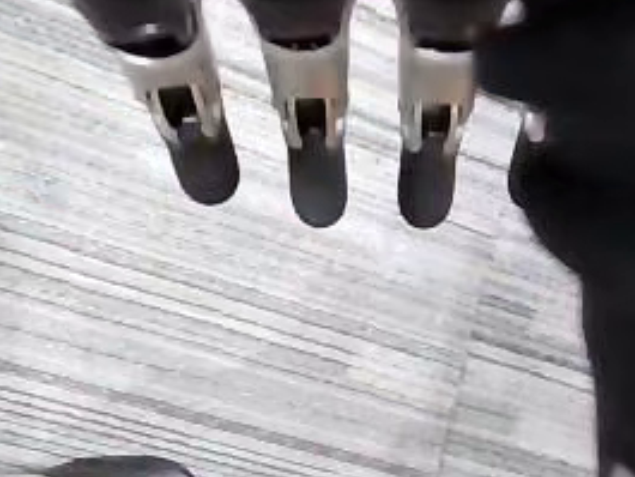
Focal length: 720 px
farther item, pixel <528, 166> vs pixel <32, 389>: pixel <32, 389>
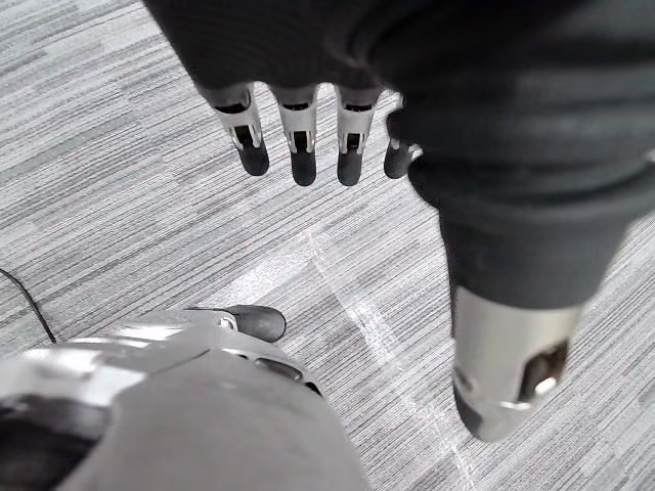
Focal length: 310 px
farther item, pixel <350, 231> vs pixel <568, 299>: pixel <350, 231>
